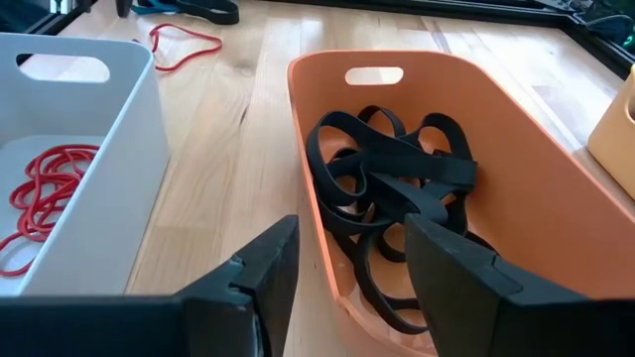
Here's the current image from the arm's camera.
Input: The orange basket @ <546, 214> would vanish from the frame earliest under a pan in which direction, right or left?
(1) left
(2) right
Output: 1
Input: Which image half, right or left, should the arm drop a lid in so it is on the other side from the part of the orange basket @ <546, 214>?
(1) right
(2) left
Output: 2
